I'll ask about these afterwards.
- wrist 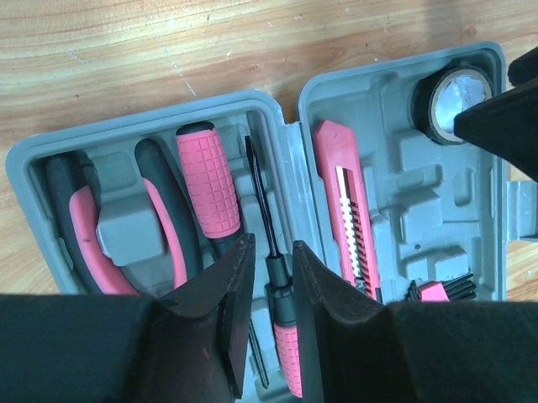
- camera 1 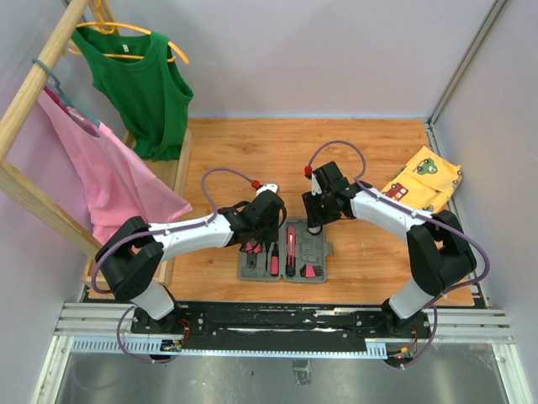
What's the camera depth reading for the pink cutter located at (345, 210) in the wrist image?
18.4 centimetres

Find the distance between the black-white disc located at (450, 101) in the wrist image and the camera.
18.2 centimetres

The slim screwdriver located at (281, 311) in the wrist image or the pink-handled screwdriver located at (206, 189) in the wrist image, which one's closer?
the pink-handled screwdriver

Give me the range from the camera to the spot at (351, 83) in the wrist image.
16.2 centimetres

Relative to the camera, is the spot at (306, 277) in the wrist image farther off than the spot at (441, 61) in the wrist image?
no

